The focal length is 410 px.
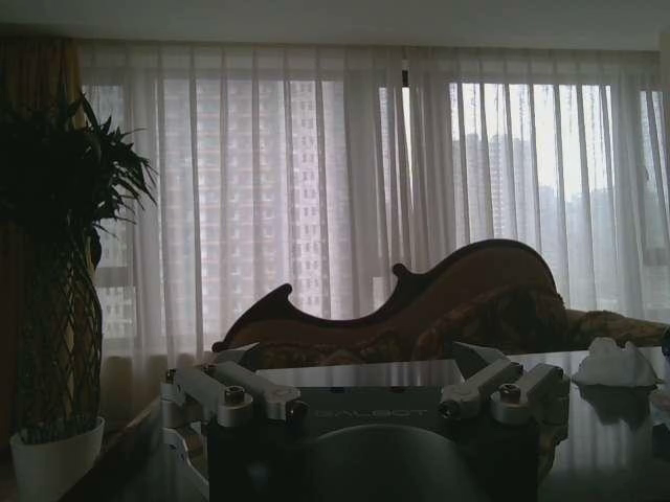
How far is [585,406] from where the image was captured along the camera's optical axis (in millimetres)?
489

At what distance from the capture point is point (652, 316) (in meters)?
2.72

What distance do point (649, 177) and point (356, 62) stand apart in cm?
214.1

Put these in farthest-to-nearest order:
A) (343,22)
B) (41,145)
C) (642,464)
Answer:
(343,22)
(41,145)
(642,464)

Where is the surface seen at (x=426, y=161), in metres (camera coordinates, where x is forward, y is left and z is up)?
(2.647, -0.591, 0.603)

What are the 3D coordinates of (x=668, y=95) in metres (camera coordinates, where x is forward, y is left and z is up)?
(2.244, -1.839, 0.878)

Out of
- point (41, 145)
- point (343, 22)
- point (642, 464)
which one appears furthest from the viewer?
point (343, 22)

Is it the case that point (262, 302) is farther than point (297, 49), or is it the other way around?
point (297, 49)

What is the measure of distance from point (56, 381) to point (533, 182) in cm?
284.0

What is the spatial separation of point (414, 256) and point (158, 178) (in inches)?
63.91

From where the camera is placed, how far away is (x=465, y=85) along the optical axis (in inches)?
105.78

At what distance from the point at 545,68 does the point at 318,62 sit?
152.8 cm

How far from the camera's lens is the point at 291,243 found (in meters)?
2.51

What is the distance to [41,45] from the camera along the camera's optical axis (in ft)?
7.39

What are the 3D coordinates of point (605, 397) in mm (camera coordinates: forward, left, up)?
(517, -345, -182)

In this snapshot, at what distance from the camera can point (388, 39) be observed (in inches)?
94.32

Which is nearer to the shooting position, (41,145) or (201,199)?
(41,145)

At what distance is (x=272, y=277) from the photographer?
2.50m

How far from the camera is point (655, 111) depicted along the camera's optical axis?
276.9cm

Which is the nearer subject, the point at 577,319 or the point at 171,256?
the point at 577,319

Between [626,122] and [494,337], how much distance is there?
2104mm

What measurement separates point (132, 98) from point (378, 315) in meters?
1.93

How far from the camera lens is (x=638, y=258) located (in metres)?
2.75
